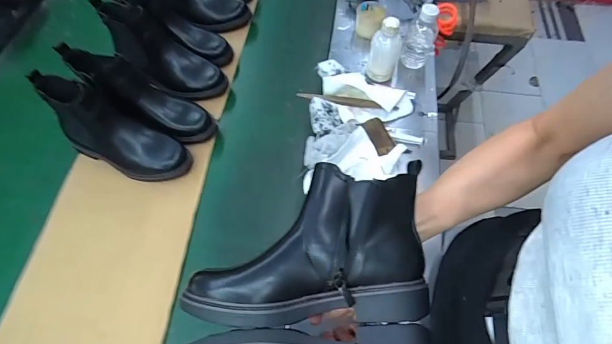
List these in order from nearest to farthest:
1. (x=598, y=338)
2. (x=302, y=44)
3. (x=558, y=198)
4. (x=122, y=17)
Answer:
(x=598, y=338) < (x=558, y=198) < (x=122, y=17) < (x=302, y=44)

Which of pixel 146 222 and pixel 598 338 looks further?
pixel 146 222

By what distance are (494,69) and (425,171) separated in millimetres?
692

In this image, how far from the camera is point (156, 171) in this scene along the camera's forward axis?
2.183 ft

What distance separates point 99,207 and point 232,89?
0.348m

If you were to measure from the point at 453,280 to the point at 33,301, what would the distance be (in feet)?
2.016

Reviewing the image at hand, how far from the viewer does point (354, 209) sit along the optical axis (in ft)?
1.197

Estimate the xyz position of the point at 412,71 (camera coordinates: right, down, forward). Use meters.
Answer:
(0.232, -0.219, 0.764)

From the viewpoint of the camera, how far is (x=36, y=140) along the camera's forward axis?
765mm

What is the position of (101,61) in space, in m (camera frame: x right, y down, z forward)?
(-0.354, -0.192, 0.640)

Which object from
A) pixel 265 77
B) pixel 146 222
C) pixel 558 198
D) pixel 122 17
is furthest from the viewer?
pixel 265 77

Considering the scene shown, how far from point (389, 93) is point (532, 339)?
0.506 m

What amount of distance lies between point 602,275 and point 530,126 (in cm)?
21.6

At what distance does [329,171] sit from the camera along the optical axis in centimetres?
37.8

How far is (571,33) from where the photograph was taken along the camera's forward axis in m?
2.019

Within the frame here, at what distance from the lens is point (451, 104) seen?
5.349ft

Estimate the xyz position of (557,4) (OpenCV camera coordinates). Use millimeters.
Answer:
(1500, -998, 2049)

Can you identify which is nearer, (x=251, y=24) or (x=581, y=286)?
(x=581, y=286)

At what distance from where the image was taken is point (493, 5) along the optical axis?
0.940 meters

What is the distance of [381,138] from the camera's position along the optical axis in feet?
2.137

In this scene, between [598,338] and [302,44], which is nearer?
[598,338]

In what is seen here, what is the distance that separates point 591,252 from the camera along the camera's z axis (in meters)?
0.206

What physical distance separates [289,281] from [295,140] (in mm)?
406
